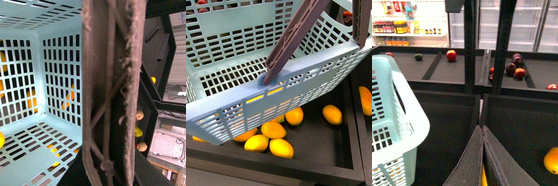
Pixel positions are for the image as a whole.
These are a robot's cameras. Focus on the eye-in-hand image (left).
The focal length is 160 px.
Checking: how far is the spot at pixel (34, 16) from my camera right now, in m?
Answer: Approximately 0.215 m
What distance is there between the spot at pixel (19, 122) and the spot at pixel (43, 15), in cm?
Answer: Approximately 22.8 cm
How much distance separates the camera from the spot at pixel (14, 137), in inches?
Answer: Approximately 12.3 in
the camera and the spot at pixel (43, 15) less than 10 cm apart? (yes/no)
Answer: No
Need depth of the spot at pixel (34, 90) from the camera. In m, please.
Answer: Approximately 0.359 m
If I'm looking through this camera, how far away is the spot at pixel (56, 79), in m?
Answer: Approximately 0.369 m
